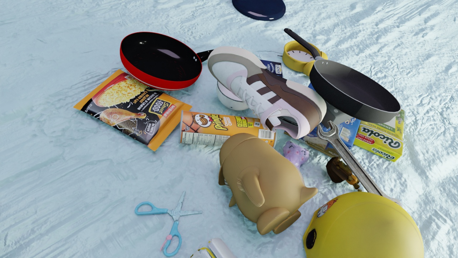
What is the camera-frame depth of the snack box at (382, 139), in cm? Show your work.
Edges: (394, 117), (394, 161)
Real size across the line of sight ≈ 11.9 cm
Size in pixels = 161 − 117 = 44 px
Focal length ≈ 330 px
Depth = focal length × real size ÷ size in pixels = 330 × 11.9 ÷ 44 = 89.2 cm
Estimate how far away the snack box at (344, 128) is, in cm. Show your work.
Edges: (308, 85), (359, 124)
Real size across the line of sight ≈ 16.6 cm
Size in pixels = √((359 − 308)² + (124 − 85)²) = 64 px
Depth = focal length × real size ÷ size in pixels = 330 × 16.6 ÷ 64 = 85.6 cm
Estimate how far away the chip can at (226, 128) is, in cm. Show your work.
Edges: (180, 126), (275, 135)
Real size across the line of sight ≈ 21.9 cm
Size in pixels = √((275 − 180)² + (135 − 126)²) = 95 px
Depth = focal length × real size ÷ size in pixels = 330 × 21.9 ÷ 95 = 76.1 cm
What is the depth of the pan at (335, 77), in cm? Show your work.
Edges: (284, 31), (397, 100)
Real size across the line of sight ≈ 30.4 cm
Size in pixels = √((397 − 284)² + (100 − 31)²) = 132 px
Depth = focal length × real size ÷ size in pixels = 330 × 30.4 ÷ 132 = 76.0 cm
